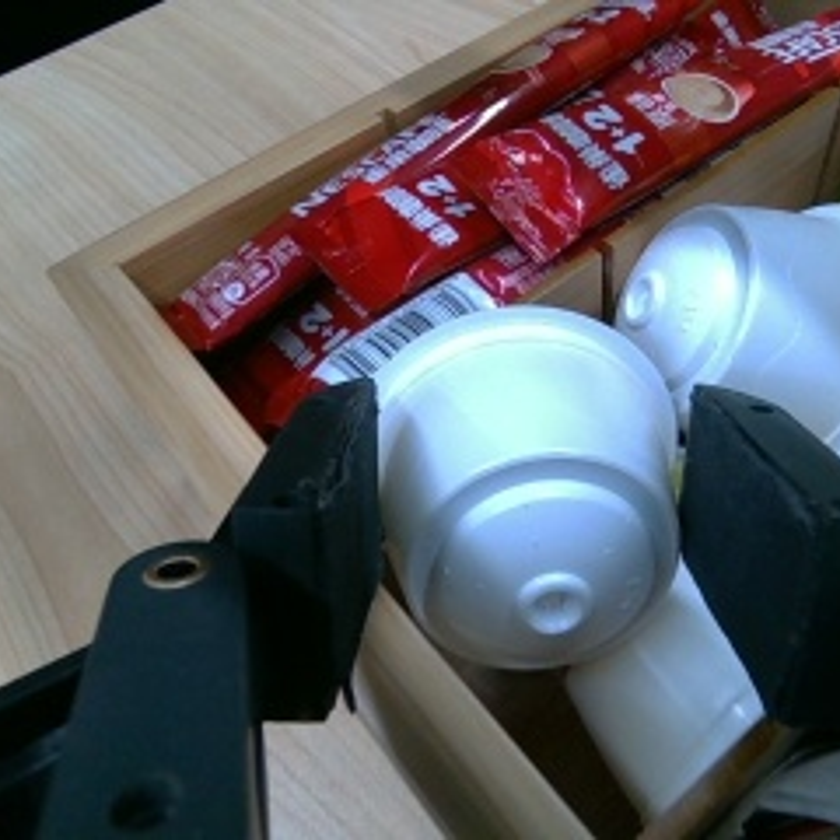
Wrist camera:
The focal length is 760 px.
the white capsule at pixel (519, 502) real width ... 3.4 cm
